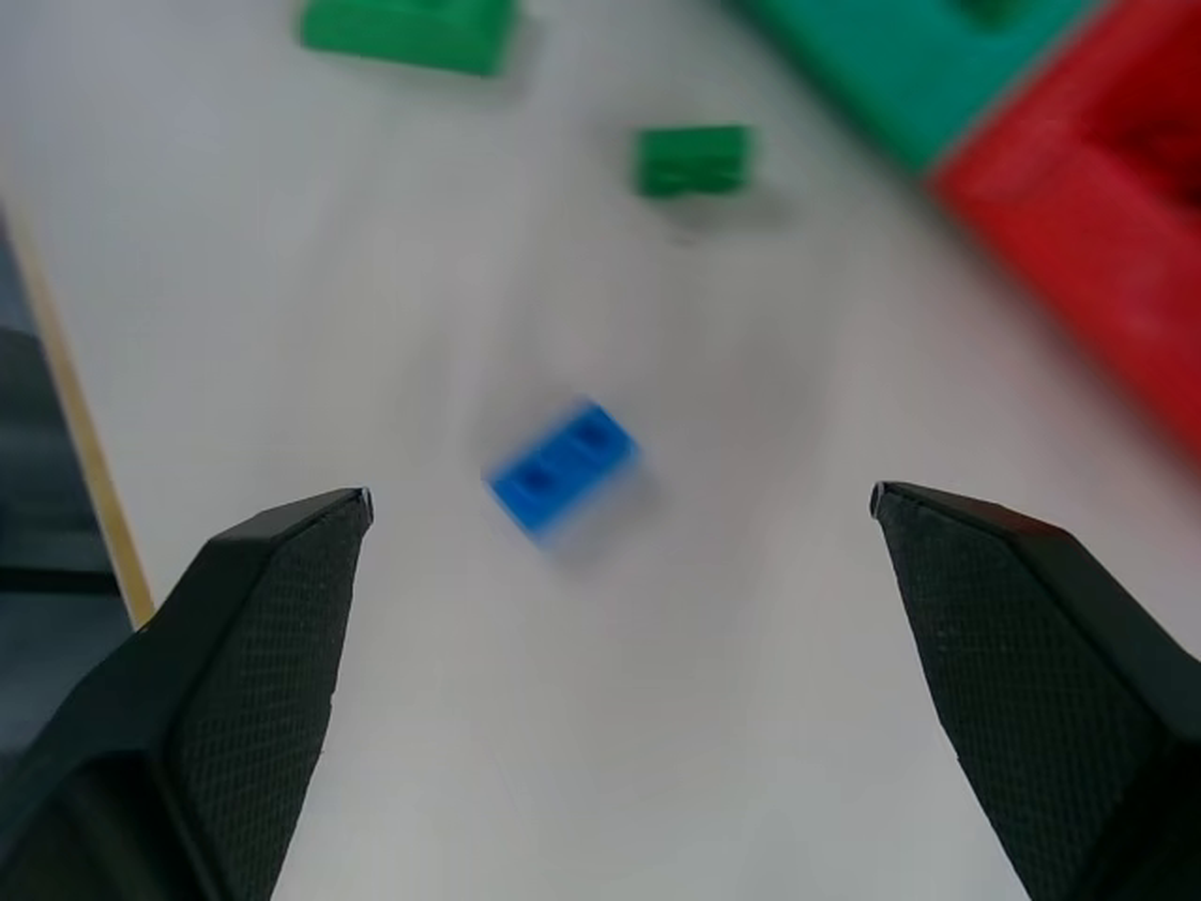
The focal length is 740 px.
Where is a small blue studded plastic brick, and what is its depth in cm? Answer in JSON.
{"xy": [590, 449], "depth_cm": 16.9}
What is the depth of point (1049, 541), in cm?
7.5
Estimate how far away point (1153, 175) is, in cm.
17.3
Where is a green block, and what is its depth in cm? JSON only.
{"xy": [460, 36], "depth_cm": 21.7}
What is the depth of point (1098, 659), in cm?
6.2
